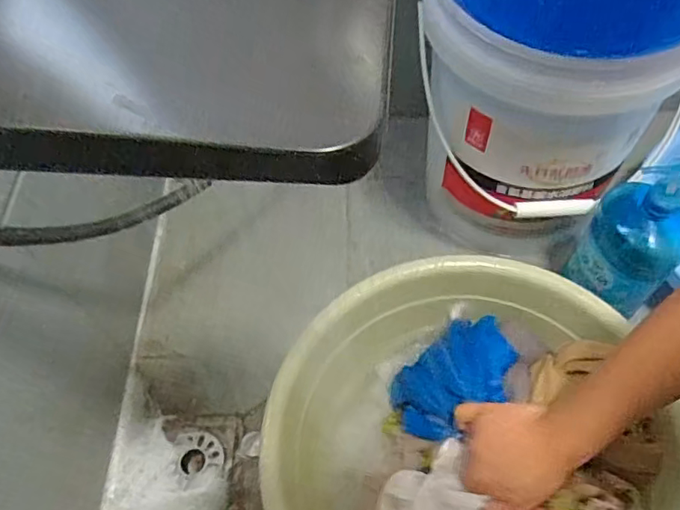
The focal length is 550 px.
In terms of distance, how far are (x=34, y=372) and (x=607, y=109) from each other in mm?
595

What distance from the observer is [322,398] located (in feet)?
2.078

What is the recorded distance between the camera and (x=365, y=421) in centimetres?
61.1

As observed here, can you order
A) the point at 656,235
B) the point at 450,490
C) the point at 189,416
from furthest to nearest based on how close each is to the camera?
the point at 189,416 → the point at 656,235 → the point at 450,490

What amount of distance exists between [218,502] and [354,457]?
0.182 meters

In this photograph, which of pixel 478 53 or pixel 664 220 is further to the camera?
pixel 664 220

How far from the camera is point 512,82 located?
20.89 inches

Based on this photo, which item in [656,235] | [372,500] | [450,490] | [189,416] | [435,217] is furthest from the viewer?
[435,217]

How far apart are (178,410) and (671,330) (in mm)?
564

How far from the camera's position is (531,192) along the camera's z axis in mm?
664

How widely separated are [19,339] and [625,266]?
0.632 m

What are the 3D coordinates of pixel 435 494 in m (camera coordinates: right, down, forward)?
(0.090, 0.225, 0.499)

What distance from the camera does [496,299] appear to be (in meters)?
0.621

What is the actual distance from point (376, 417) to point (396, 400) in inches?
1.22

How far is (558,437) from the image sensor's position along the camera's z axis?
0.453m

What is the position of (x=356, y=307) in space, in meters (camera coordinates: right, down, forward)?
(0.019, 0.059, 0.605)

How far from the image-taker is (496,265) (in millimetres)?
604

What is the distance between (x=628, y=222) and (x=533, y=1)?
30.0cm

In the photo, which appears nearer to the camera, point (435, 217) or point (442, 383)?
point (442, 383)

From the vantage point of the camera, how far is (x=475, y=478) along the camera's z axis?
484 mm

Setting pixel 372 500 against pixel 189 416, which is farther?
pixel 189 416

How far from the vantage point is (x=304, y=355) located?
0.591 metres

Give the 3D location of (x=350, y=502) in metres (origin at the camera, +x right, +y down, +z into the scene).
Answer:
(0.011, 0.253, 0.549)
